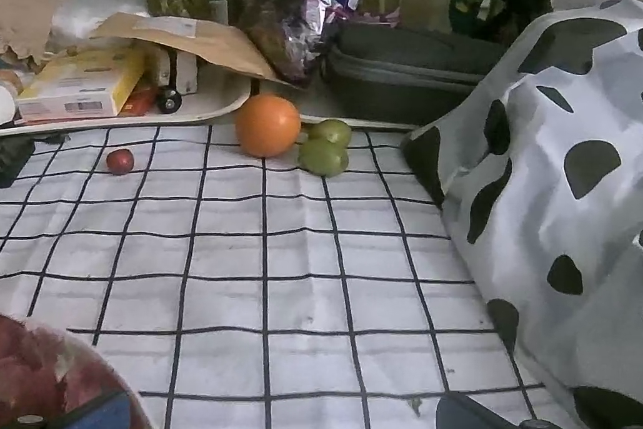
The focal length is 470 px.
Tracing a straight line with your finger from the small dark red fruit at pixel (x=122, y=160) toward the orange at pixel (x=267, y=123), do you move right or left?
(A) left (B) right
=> B
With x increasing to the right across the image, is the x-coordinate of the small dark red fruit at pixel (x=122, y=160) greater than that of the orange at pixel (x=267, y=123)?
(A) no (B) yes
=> A
